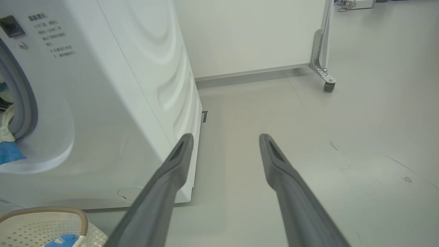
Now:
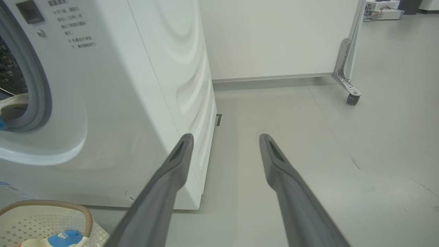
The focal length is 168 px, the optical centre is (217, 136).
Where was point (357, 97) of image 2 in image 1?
[333, 84]
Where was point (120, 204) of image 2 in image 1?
[113, 204]
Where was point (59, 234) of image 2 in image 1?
[55, 240]
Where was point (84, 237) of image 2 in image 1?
[81, 236]
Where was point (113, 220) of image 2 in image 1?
[110, 221]
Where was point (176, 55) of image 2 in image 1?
[154, 56]
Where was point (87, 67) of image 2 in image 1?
[69, 74]
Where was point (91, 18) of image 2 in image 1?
[69, 29]
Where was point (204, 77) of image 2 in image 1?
[185, 76]
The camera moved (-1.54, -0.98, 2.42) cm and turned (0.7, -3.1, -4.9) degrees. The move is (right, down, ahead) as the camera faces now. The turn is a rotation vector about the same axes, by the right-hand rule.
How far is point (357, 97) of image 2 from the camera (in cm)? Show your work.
In image 1: (333, 84)
Lens distortion: too large to triangulate
Depth by eye ≈ 67.0 cm
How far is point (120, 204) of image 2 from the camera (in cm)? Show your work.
In image 1: (113, 204)
Lens distortion: small
With the camera's turn undone = (113, 204) rotated by (-0.7, 3.1, 4.9) degrees = (119, 196)
Disparity in y = 196 − 204 = -8 px, too small to triangulate
Depth by eye ≈ 43.5 cm
